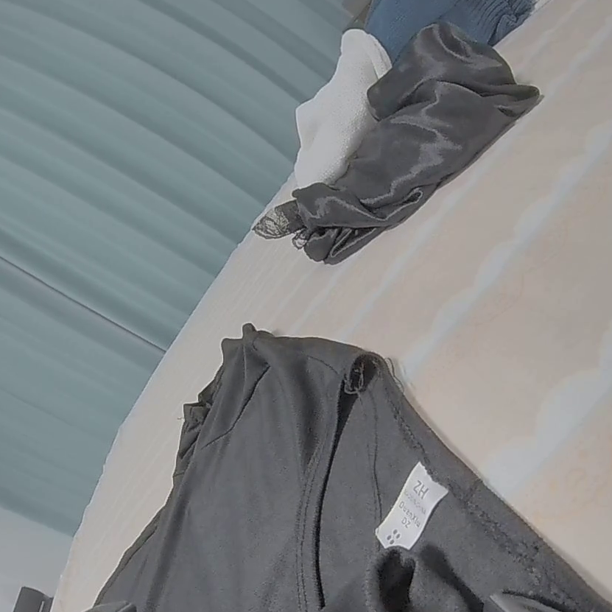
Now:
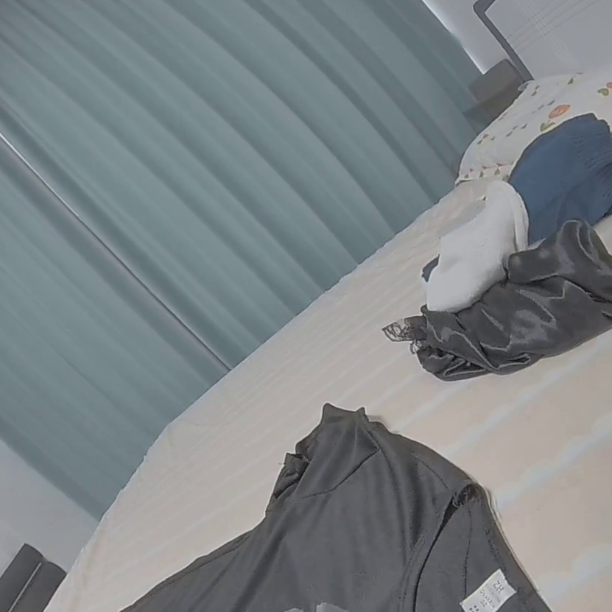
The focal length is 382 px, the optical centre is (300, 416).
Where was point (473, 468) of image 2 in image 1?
[373, 339]
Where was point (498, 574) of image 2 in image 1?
[419, 469]
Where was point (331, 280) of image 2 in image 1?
[243, 231]
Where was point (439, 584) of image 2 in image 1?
[345, 509]
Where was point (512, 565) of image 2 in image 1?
[439, 451]
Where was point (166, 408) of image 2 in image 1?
[119, 410]
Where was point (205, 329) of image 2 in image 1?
[133, 319]
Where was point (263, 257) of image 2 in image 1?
[172, 229]
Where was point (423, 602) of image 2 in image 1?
[327, 541]
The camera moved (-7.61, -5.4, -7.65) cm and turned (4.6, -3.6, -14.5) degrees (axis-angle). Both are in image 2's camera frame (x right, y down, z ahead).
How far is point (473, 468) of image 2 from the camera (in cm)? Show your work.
Same point in image 1: (373, 339)
Lens distortion: too large to triangulate
Depth: about 28.7 cm
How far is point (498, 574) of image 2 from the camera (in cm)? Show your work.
Same point in image 1: (419, 469)
Lens distortion: too large to triangulate
Depth: about 20.7 cm
